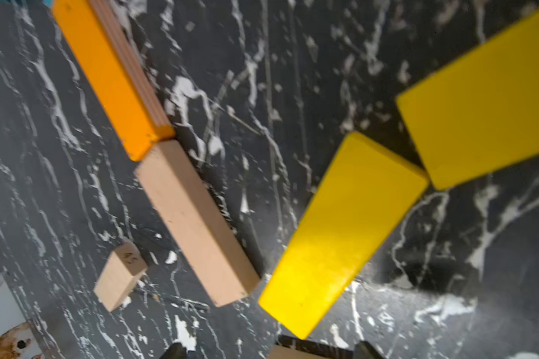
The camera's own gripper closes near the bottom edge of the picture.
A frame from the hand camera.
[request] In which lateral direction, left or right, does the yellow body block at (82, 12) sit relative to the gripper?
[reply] Left.
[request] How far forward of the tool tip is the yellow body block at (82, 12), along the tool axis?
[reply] 89 mm.
